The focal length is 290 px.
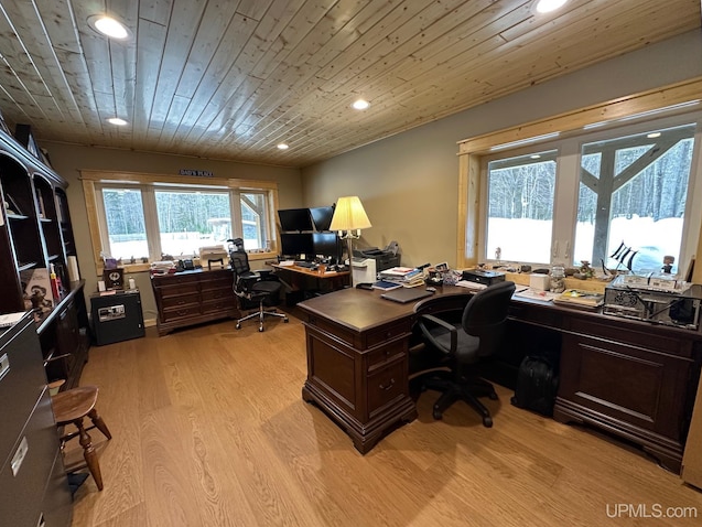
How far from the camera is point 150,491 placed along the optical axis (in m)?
1.56

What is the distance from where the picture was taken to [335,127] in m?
3.22

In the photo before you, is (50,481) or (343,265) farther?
(343,265)

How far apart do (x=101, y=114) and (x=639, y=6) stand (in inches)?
155

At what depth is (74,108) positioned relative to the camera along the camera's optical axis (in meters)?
2.52

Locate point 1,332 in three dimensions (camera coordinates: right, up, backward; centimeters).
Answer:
(-126, -25, -104)

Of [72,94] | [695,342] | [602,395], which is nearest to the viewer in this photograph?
[695,342]

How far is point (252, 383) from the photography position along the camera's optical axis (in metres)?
2.59

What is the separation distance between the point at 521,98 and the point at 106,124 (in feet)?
13.0

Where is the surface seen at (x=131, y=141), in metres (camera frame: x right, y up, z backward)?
(-2.71, 1.50, -3.56)

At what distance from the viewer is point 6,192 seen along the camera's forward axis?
7.28ft

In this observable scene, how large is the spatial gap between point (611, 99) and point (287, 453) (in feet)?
10.4

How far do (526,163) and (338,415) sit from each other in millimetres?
2651

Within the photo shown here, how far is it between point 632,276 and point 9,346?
10.5ft

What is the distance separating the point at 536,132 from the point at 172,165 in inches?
177

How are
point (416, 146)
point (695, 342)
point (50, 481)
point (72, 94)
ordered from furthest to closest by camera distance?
point (416, 146), point (72, 94), point (695, 342), point (50, 481)

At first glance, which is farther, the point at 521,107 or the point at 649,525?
the point at 521,107

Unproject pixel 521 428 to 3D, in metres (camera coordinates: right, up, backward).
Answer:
(1.16, -1.12, -1.96)

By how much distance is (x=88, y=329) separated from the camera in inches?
140

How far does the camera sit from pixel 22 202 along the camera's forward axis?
2.28m

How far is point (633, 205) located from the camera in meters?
2.12

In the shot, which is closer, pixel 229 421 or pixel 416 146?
pixel 229 421

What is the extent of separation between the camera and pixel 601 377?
182 cm
